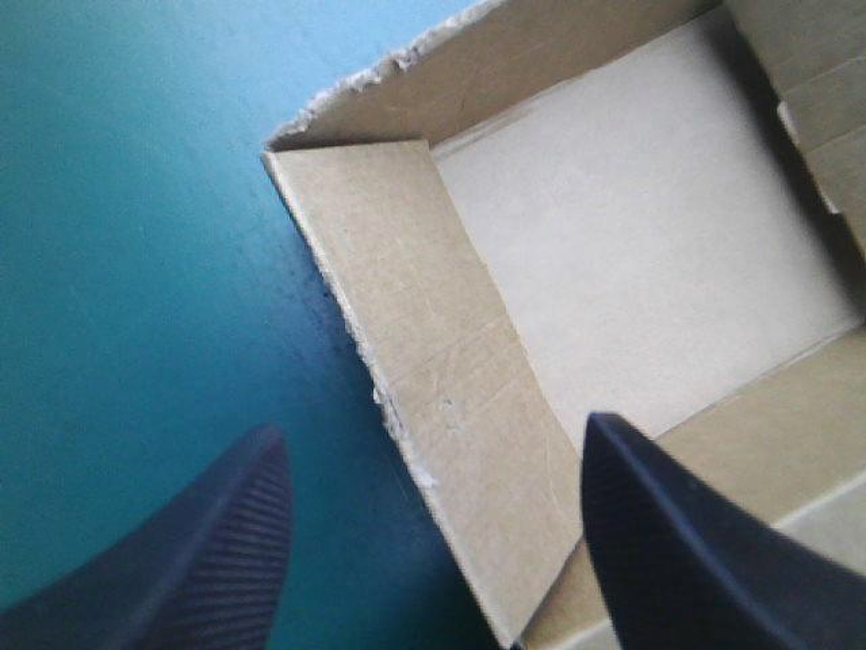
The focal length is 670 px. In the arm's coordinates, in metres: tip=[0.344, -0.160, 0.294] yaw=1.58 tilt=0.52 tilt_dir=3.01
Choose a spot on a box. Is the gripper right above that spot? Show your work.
Box: at (563, 217)
Where the gripper would land: (398, 424)
Gap right in the image ≈ 0.084 m
Gap up in the image ≈ 0.098 m
Image right, in the arm's axes = (cos(yaw), sin(yaw)) = (cos(1.58), sin(1.58)) = (-0.009, 1.000)
Image up, in the arm's axes = (-sin(yaw), cos(yaw)) = (-1.000, -0.009)
Move = gap right × image right + gap up × image up = 0.084 × (-0.009, 1.000) + 0.098 × (-1.000, -0.009) = (-0.099, 0.083) m
Target = tip + move = (0.344, -0.160) + (-0.099, 0.083) = (0.245, -0.077) m
Length of the move = √((-0.099)² + 0.083²) = 0.129 m
Lined up (within 0.02 m)? 0.129 ≥ 0.02, so no
